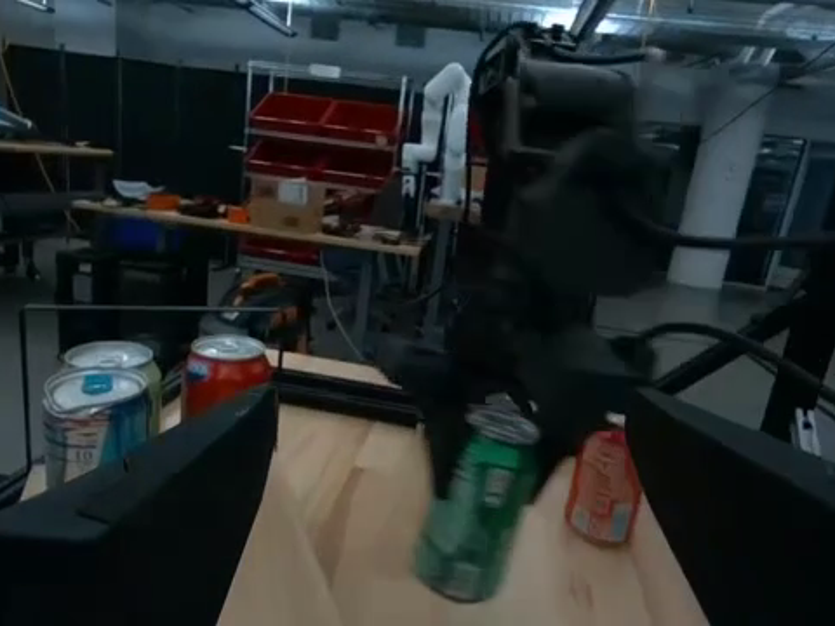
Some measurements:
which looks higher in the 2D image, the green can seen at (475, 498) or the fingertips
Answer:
the fingertips
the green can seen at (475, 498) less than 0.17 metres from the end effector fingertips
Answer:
nope
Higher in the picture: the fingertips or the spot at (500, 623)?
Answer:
the fingertips
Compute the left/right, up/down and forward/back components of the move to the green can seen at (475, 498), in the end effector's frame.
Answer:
right 0.034 metres / down 0.175 metres / forward 0.201 metres
